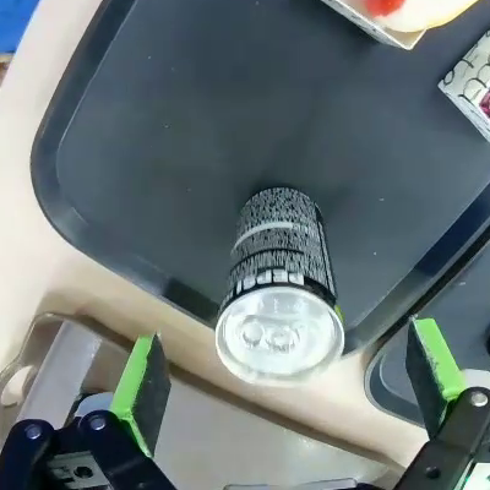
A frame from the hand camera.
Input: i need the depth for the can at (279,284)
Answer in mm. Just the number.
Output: 161
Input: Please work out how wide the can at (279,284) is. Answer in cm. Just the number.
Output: 4.2
